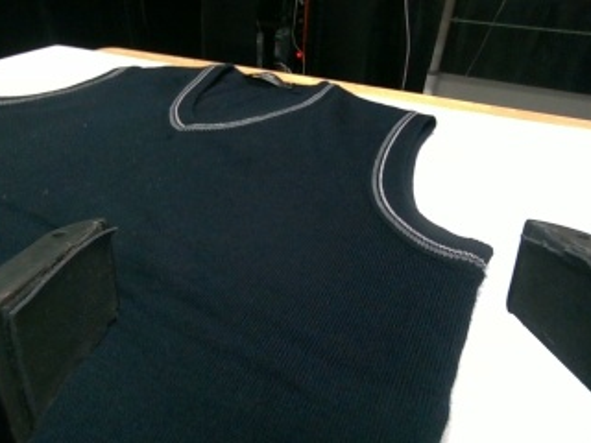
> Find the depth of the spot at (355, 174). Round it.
11 in
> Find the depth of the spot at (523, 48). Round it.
60 in
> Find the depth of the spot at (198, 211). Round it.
10 in
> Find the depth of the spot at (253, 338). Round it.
7 in
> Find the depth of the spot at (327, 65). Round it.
74 in
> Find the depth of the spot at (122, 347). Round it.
6 in
